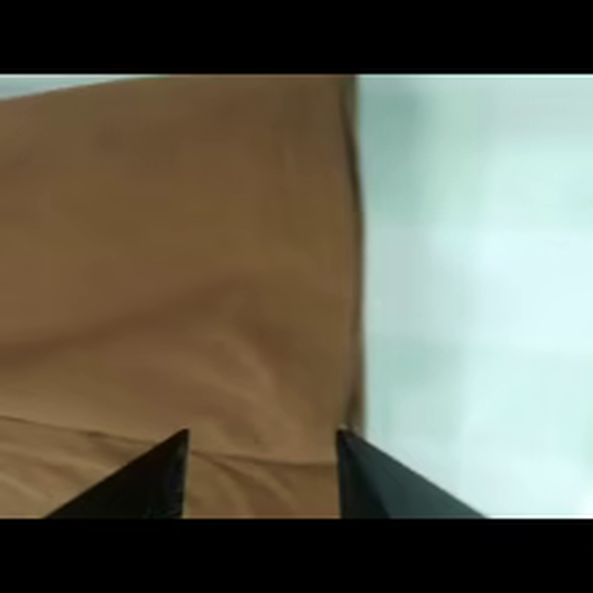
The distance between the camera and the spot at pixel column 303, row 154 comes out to 20.3 centimeters.
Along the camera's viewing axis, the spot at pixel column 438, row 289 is 20.7 centimeters out.
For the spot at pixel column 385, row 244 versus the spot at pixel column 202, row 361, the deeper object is the spot at pixel column 202, row 361.
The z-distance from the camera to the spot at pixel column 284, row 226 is 21.7 centimeters.
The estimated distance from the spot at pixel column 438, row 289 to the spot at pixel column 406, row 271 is 1.2 centimeters.
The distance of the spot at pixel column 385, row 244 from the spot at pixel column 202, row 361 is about 9.6 centimeters.
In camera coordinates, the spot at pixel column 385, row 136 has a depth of 19.0 centimeters.
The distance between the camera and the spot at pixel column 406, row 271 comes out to 20.9 centimeters.
